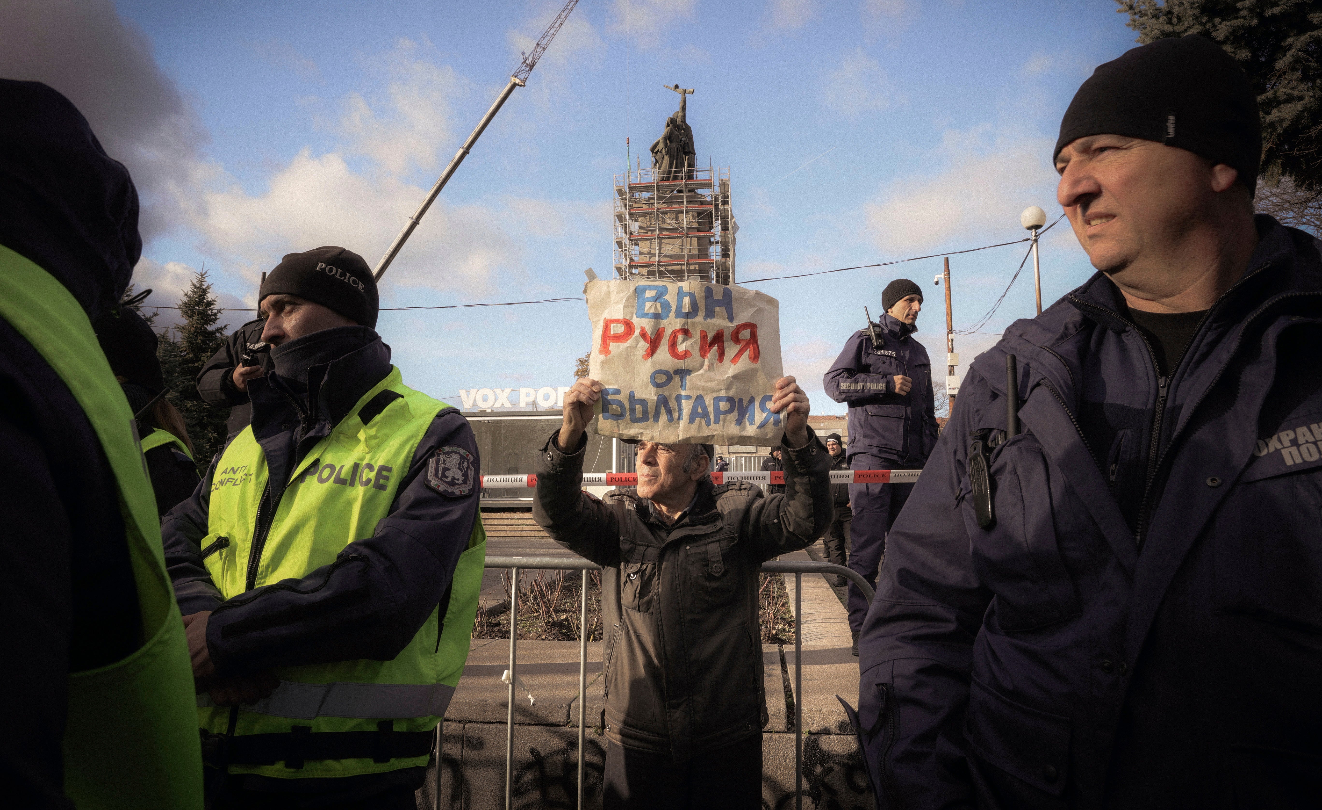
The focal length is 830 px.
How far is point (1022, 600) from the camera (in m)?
1.209
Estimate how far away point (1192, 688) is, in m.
1.106
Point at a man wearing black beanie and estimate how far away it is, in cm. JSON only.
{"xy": [328, 560], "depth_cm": 153.3}
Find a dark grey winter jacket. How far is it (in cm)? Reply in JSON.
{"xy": [684, 595], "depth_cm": 197.5}
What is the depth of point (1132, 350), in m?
1.281
